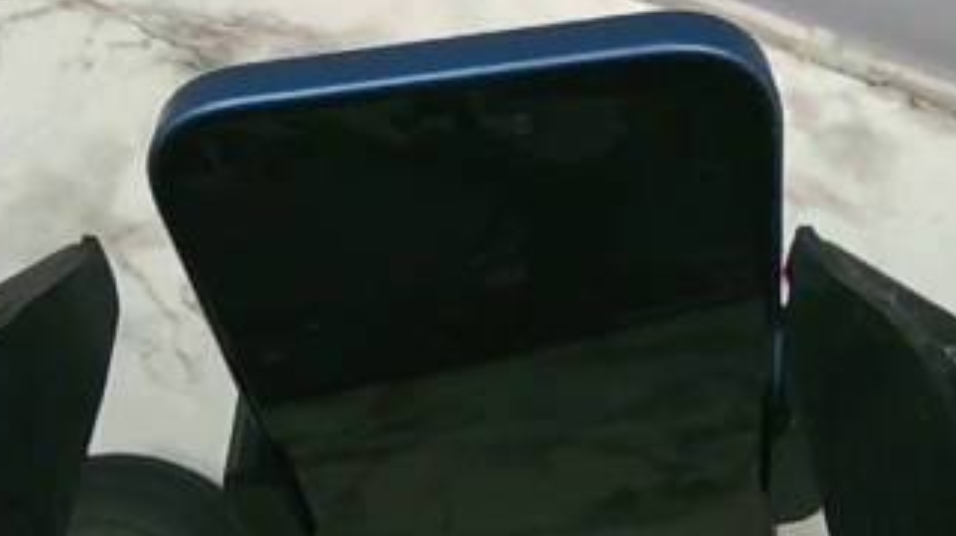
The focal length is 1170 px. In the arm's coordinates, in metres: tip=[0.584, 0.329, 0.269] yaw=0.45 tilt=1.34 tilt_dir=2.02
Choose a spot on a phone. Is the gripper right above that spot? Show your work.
Phone: at (480, 260)
Where the gripper would land: (445, 271)
Gap right in the picture: about 0.004 m
Gap up in the picture: about -0.003 m
Picture right, in the arm's axes = (cos(yaw), sin(yaw)) = (cos(0.45), sin(0.45)) = (0.900, 0.435)
Picture up, in the arm's axes = (-sin(yaw), cos(yaw)) = (-0.435, 0.900)
Move = gap right * picture right + gap up * picture up = 0.004 * (0.900, 0.435) + (-0.003) * (-0.435, 0.900) = (0.005, -0.001) m
Target = tip + move = (0.584, 0.329) + (0.005, -0.001) = (0.589, 0.328) m
Length of the move = sqrt(0.005^2 + (-0.001)^2) = 0.005 m
Lined up (within 0.02 m)? 0.005 < 0.02, so yes
